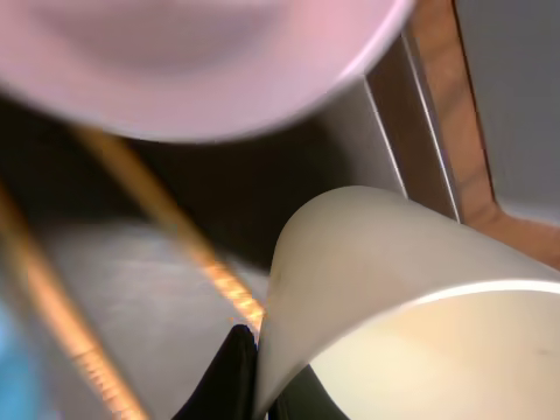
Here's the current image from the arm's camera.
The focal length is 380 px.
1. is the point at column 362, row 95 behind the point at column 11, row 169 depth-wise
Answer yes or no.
yes
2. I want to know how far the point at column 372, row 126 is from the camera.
0.156 meters
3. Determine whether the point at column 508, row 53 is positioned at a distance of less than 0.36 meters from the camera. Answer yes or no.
yes
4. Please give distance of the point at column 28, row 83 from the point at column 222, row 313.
0.108 meters
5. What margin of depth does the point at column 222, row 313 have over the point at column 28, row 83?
0.083 meters
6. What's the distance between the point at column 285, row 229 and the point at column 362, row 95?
0.060 meters
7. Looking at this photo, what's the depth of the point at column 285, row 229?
0.146 meters
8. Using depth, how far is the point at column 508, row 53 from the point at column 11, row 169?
0.182 meters
